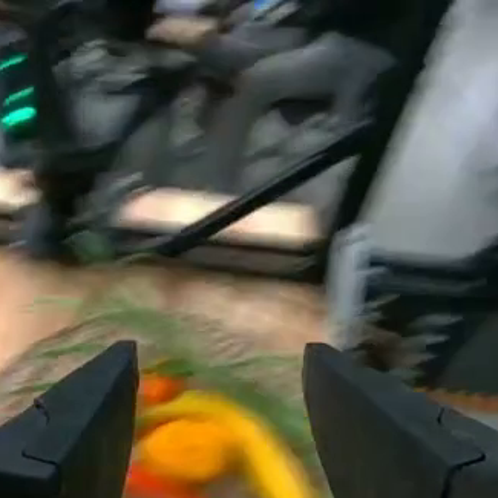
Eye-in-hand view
Scanning the image column by column from right to left, which do you reach first, the banana near (275,468) or the orange carrot near (161,495)?
=> the banana
If the aim is to nudge the banana near (275,468) so it ends up further from the orange carrot near (161,495), should the gripper contact the banana near (275,468) on its left or right side from the camera's perspective?
=> left
